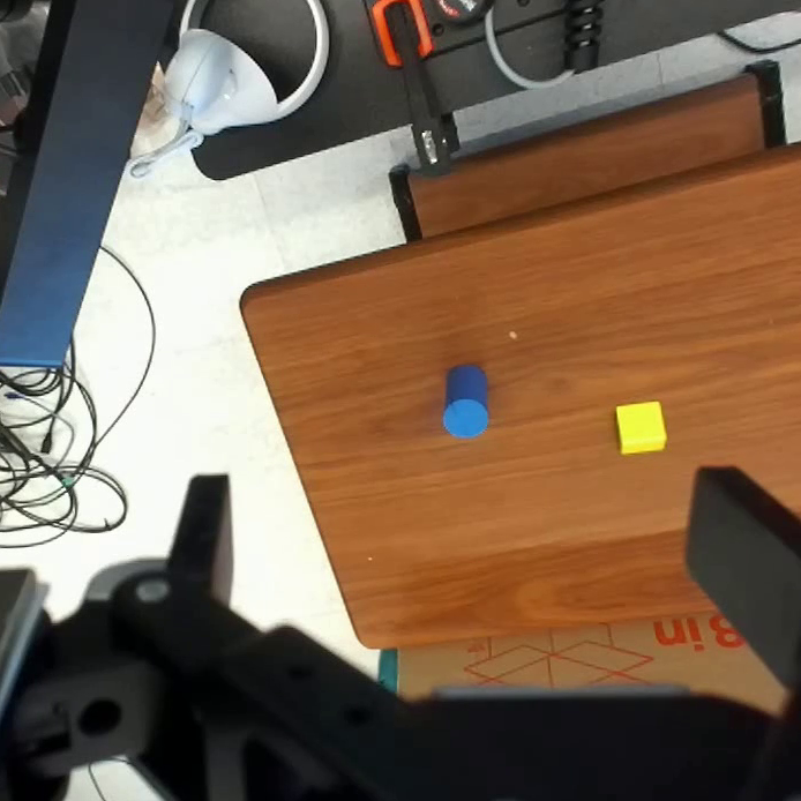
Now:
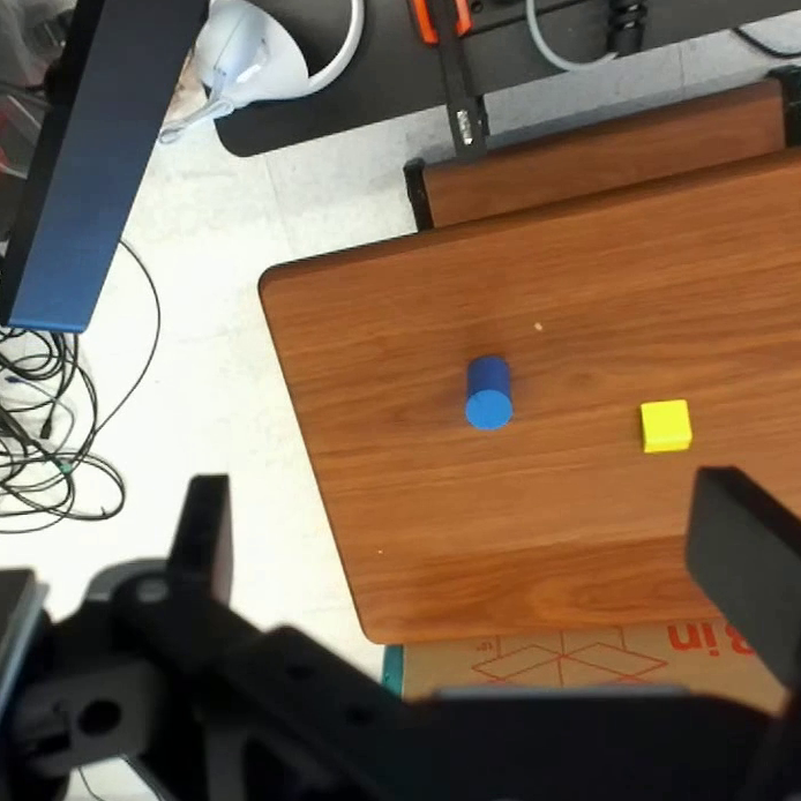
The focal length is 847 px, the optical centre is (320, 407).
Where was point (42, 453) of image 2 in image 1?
[43, 467]
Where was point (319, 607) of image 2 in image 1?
[315, 612]
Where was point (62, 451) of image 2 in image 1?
[64, 465]
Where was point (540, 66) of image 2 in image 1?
[501, 84]
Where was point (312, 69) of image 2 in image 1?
[280, 95]
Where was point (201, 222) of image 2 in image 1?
[192, 234]
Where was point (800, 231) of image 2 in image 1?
[762, 234]
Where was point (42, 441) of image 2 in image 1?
[43, 455]
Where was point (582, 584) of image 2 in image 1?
[568, 583]
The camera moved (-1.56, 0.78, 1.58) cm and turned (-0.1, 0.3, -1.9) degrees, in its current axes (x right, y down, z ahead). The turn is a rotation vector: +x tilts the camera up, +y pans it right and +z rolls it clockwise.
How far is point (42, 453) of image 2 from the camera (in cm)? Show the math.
In image 1: (43, 467)
Lens distortion: small
With the camera's turn undone = (43, 467) rotated by (0.1, -0.3, 1.9) degrees = (36, 456)
Shift in x = 36 − 42 = -6 px, too small to triangulate
Depth by eye ≈ 177.5 cm
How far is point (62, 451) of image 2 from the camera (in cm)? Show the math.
In image 1: (64, 465)
Lens distortion: small
With the camera's turn undone = (64, 465) rotated by (0.1, -0.3, 1.9) degrees = (57, 455)
Shift in x = 57 − 62 = -5 px, too small to triangulate
Depth by eye ≈ 177.3 cm
